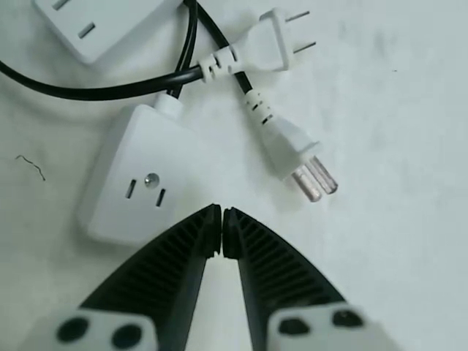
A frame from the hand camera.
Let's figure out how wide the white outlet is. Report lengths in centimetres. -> 3.3
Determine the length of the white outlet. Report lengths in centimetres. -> 5.5
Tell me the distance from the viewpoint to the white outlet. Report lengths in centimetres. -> 11.3
